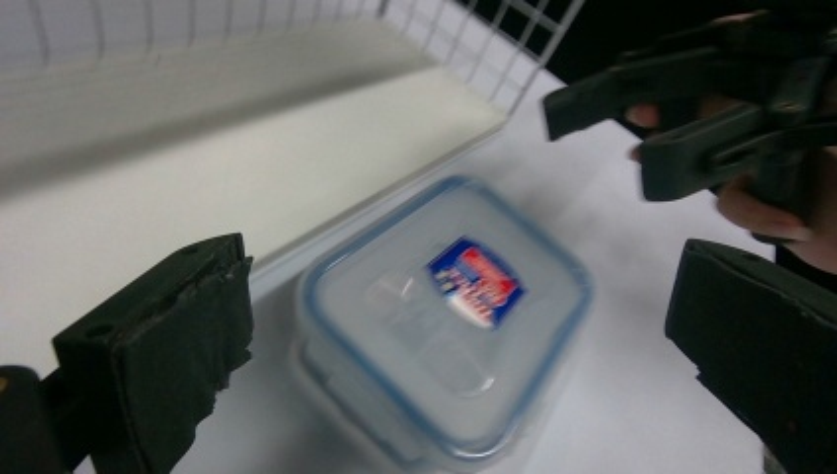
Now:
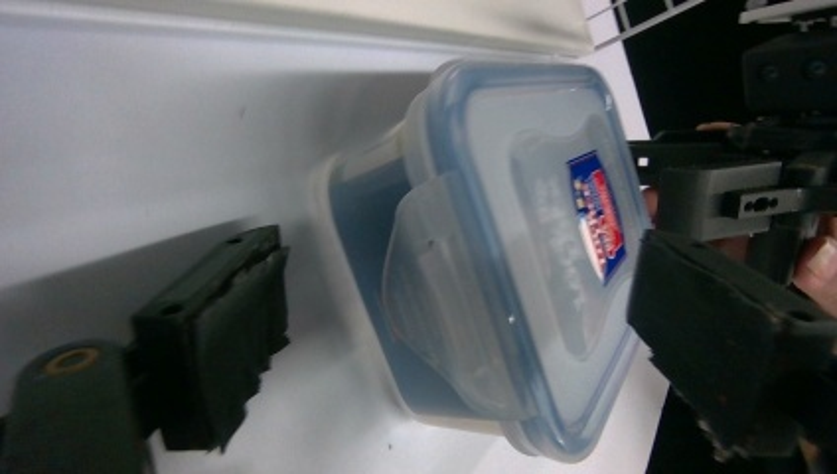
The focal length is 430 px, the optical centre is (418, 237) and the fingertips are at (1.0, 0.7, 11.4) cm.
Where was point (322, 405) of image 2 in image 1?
out of view
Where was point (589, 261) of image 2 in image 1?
[467, 322]
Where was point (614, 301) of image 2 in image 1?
[516, 335]
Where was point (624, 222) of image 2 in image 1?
[517, 267]
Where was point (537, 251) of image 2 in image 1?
[404, 343]
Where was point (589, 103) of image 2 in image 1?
[451, 202]
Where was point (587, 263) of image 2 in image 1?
[465, 324]
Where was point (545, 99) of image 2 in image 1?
[395, 238]
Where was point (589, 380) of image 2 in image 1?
[500, 399]
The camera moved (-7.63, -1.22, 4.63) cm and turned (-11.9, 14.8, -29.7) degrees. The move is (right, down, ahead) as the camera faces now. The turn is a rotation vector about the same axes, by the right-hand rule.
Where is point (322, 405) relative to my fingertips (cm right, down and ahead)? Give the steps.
Match in image 1: out of view, so can't triangulate
Depth ~ 10.5 cm
Right of the camera = (x - centre x) * depth / focal length = (322 - 418) * 10.5 / 430 = -2.3 cm
Down from the camera = (y - centre y) * depth / focal length = (405 - 237) * 10.5 / 430 = 4.1 cm
From the fingertips = (right, down, depth) - fingertips = (-2.3, 4.1, 10.5) - (1.0, 0.7, 11.4) = (-3.3, 3.4, -0.9) cm
Would closing now pinch that exact spot? no
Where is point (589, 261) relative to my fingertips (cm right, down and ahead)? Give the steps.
Match in image 1: (467, 322)
Lens distortion: small
Corrected for the turn = (467, 322) rotated by (11.9, -14.8, 29.7) degrees = (334, 220)
Parallax in x = 334 - 589 = -255 px
Pixels from centre = 334 - 418 = -84 px
Depth = (focal length * move right - pixels from centre * move ahead) / parallax = (430 * (-7.63) - (-84) * 4.63) / (-255) = (-3280.9 - (-388.92)) / (-255) = -2891.98 / (-255) = 11.3 cm
Right of the camera = (x - centre x) * depth / focal length = (589 - 418) * 11.3 / 430 = 4.5 cm
Down from the camera = (y - centre y) * depth / focal length = (261 - 237) * 11.3 / 430 = 0.6 cm
From the fingertips = (right, down, depth) - fingertips = (4.5, 0.6, 11.3) - (1.0, 0.7, 11.4) = (3.5, -0.1, -0.1) cm
Would closing now pinch that exact spot? maybe
